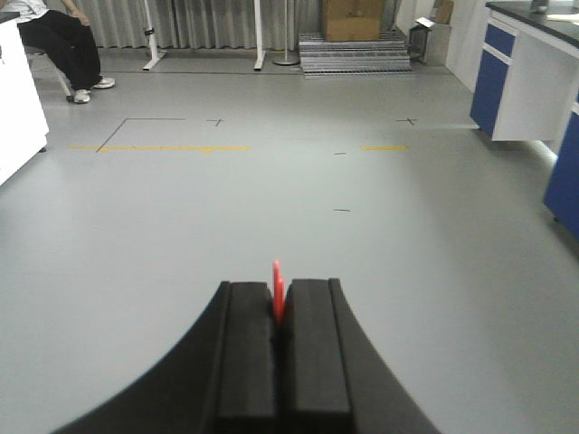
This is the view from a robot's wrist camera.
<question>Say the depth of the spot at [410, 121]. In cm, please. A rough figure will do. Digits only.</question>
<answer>294</answer>
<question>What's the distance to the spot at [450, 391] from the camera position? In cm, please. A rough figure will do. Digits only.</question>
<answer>124</answer>
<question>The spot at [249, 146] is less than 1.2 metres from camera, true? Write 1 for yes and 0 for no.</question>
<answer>0</answer>
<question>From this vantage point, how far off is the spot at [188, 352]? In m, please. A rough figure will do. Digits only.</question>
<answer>0.09</answer>
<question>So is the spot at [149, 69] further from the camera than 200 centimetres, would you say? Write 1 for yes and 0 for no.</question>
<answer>1</answer>
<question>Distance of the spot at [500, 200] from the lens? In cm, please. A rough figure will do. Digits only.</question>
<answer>209</answer>
